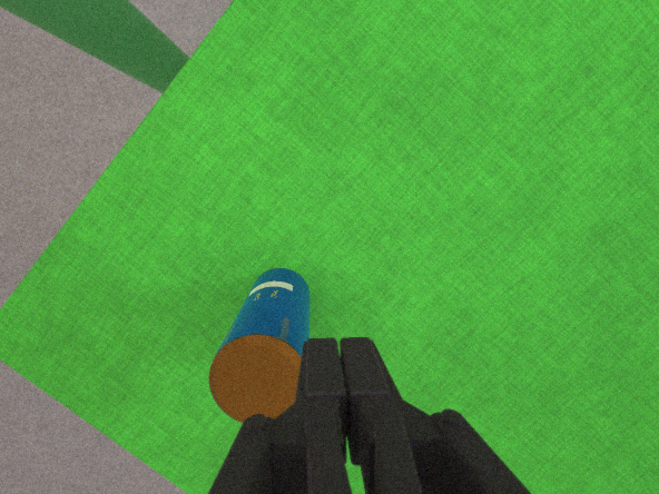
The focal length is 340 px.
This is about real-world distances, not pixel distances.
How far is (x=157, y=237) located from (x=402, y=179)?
0.726 ft

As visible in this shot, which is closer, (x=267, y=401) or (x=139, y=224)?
(x=267, y=401)

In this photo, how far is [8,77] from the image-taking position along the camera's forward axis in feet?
3.354

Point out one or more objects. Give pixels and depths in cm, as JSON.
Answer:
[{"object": "can", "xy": [263, 348], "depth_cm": 17.5}]

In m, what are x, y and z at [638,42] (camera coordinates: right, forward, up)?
(0.249, 0.279, 0.166)

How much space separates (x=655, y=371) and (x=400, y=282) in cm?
25.9

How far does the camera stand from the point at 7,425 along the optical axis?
129.0 centimetres

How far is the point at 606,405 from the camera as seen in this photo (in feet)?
1.149

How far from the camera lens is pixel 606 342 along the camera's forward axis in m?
0.336

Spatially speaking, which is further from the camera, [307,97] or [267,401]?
[307,97]

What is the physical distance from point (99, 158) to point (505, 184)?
1.252 meters

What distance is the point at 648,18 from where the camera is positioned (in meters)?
0.275

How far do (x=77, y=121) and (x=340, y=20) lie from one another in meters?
1.194

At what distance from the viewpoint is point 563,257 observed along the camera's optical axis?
0.315 metres

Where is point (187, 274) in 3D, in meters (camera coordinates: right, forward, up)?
(-0.129, 0.301, -0.024)

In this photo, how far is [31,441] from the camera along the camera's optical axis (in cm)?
131.0

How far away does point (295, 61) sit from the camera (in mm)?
267
